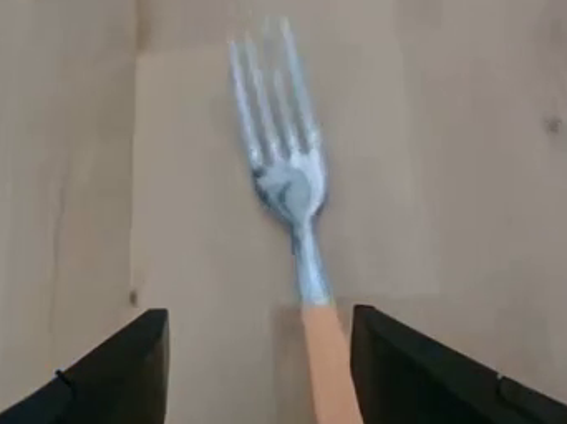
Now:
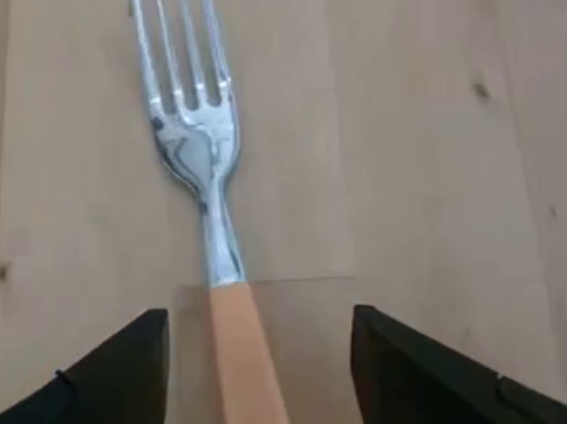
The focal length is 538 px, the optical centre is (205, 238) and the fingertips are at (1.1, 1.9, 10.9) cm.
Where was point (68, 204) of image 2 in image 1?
[185, 240]
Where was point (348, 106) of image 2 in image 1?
[425, 147]
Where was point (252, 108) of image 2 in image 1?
[341, 153]
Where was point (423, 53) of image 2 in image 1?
[494, 97]
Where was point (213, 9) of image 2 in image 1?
[300, 75]
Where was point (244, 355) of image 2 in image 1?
[331, 367]
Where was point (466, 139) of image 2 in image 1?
[538, 172]
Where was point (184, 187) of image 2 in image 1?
[280, 224]
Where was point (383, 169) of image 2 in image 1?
[459, 201]
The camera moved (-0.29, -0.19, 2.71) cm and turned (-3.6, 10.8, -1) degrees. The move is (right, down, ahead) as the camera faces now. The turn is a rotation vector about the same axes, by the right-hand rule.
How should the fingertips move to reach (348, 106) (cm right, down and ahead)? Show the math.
In image 1: (425, 147)
Lens distortion: small
With the camera's turn undone = (425, 147) rotated by (3.6, -10.8, 1) degrees = (317, 121)
Disparity in x = 317 - 348 = -31 px
Pixels from centre = 317 - 205 = 112 px
Depth = (focal length * move right - pixels from centre * move ahead) / disparity = (538 * (-0.29) - 112 * 2.71) / (-31) = (-156.02 - 303.52) / (-31) = -459.54 / (-31) = 14.8 cm
Right of the camera = (x - centre x) * depth / focal length = (348 - 205) * 14.8 / 538 = 3.9 cm
Down from the camera = (y - centre y) * depth / focal length = (106 - 238) * 14.8 / 538 = -3.6 cm
From the fingertips = (right, down, depth) - fingertips = (3.9, -3.6, 14.8) - (1.1, 1.9, 10.9) = (2.8, -5.5, 3.9) cm
Between the fingers? no
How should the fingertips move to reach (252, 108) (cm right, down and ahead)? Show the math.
In image 1: (341, 153)
Lens distortion: small
With the camera's turn undone = (341, 153) rotated by (3.6, -10.8, 1) degrees = (239, 122)
Disparity in y = 122 - 108 = 14 px
Pixels from centre = 122 - 238 = -116 px
Depth = (focal length * move down - pixels from centre * move ahead) / disparity = (538 * (-0.19) - (-116) * 2.71) / 14 = (-102.22 - (-314.36)) / 14 = 212.14 / 14 = 15.2 cm
Right of the camera = (x - centre x) * depth / focal length = (252 - 205) * 15.2 / 538 = 1.3 cm
Down from the camera = (y - centre y) * depth / focal length = (108 - 238) * 15.2 / 538 = -3.7 cm
From the fingertips = (right, down, depth) - fingertips = (1.3, -3.7, 15.2) - (1.1, 1.9, 10.9) = (0.2, -5.6, 4.3) cm
Between the fingers? no
